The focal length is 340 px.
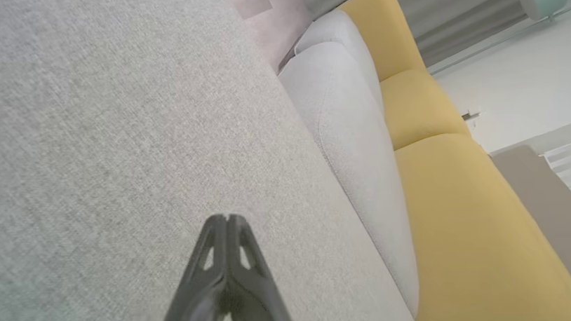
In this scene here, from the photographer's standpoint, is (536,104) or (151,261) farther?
(536,104)

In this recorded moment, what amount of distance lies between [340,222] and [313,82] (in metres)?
0.66

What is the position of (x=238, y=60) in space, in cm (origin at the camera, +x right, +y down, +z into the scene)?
(-4.3, -8.9, 31.2)

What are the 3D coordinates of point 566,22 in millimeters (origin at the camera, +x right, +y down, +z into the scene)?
(2090, -1026, 2970)

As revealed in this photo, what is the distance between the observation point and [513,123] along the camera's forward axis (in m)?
2.11

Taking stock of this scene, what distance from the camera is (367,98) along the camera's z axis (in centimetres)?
126.0

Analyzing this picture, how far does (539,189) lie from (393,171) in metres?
0.87

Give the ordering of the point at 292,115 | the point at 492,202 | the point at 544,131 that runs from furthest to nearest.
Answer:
the point at 544,131
the point at 492,202
the point at 292,115

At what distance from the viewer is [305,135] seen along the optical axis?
40.5 centimetres

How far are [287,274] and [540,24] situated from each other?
378.2 cm

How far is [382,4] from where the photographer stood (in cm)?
270.6

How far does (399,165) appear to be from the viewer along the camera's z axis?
1.63m

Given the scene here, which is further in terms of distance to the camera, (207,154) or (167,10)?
(167,10)

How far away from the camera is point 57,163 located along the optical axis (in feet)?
0.40

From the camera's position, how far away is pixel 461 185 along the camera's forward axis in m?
1.30

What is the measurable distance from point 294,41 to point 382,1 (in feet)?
2.44

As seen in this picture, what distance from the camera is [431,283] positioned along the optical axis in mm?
965

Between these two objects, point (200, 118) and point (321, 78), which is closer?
point (200, 118)

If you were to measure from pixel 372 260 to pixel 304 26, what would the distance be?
2.87 metres

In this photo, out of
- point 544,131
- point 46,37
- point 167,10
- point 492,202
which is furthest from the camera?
point 544,131

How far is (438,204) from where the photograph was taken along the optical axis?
4.120ft

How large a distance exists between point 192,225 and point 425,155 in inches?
61.71

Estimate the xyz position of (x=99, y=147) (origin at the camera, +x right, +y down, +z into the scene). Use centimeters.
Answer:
(-8.1, -0.6, 14.1)
